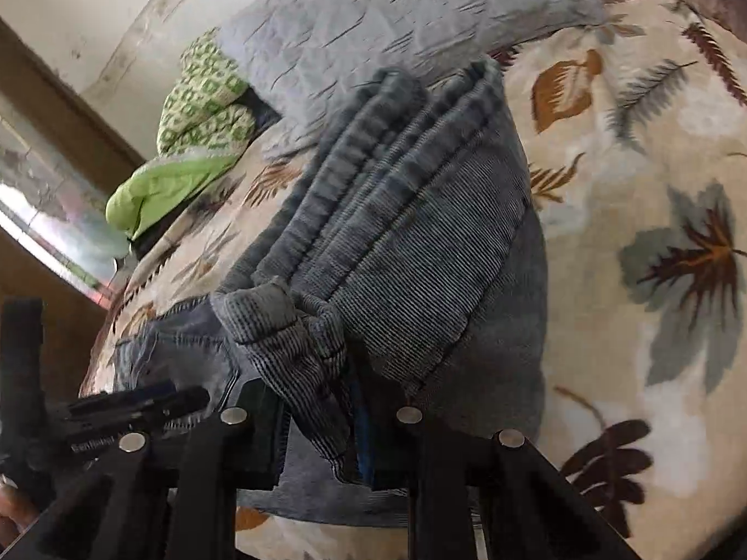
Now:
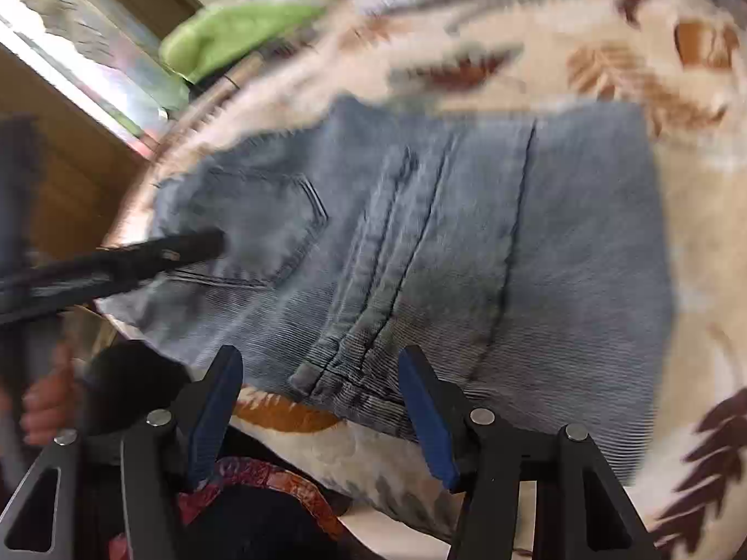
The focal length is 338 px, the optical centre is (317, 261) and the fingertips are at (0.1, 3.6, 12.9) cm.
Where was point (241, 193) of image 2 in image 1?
[178, 352]
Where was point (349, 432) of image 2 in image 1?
[276, 523]
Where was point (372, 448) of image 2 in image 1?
[293, 532]
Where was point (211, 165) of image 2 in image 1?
[153, 330]
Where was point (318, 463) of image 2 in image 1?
[263, 550]
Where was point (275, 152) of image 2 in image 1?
[200, 316]
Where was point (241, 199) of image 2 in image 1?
[178, 358]
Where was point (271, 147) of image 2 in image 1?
[196, 312]
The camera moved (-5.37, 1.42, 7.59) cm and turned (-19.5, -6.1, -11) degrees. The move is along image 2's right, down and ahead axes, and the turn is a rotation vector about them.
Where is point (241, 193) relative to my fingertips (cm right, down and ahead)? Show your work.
In image 1: (178, 352)
Lens distortion: too large to triangulate
Depth: about 29.0 cm
Right of the camera: about -6.7 cm
Down from the camera: about -6.1 cm
Offset = (right, down, depth) - fingertips = (-6.7, -6.1, 29.0) - (0.1, 3.6, 12.9) = (-6.8, -9.7, 16.1) cm
Between the fingers? no
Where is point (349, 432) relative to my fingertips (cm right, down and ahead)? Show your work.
In image 1: (276, 523)
Lens distortion: too large to triangulate
Depth: about 17.1 cm
Right of the camera: about 1.8 cm
Down from the camera: about 9.5 cm
Offset = (right, down, depth) - fingertips = (1.8, 9.5, 17.1) - (0.1, 3.6, 12.9) = (1.7, 5.9, 4.2) cm
Between the fingers? no
